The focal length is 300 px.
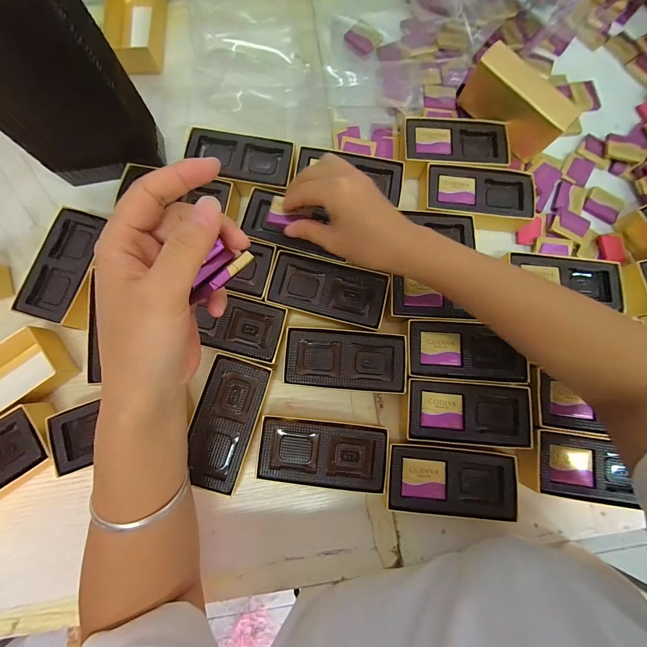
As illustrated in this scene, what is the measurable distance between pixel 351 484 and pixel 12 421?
0.311m

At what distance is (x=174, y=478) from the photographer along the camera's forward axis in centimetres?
19.7

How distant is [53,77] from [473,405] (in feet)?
1.484

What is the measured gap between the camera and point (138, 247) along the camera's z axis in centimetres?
15.1

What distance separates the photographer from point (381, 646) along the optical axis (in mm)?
189

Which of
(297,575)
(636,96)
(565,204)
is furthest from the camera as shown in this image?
(636,96)

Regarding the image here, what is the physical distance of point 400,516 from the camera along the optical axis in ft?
0.942

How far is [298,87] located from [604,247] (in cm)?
40.3

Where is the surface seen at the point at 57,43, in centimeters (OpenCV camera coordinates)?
(-19.6, -20.6, 21.9)

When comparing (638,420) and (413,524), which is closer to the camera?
(638,420)

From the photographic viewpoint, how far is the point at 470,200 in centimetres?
31.7

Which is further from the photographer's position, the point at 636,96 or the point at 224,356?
the point at 636,96

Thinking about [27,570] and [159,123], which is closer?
[27,570]

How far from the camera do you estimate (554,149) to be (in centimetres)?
37.0

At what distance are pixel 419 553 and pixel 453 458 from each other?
9.8cm

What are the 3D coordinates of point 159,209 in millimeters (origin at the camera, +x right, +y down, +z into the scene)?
(-87, -60, 157)

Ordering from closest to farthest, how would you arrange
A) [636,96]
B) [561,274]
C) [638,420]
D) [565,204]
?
[638,420] → [561,274] → [565,204] → [636,96]

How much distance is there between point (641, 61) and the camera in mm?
393

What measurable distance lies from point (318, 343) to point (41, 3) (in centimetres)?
30.9

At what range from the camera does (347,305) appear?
29.7 cm

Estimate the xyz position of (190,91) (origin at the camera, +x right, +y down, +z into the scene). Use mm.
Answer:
(-162, -283, 363)

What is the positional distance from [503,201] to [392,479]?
1.006 feet

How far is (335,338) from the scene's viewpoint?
292mm
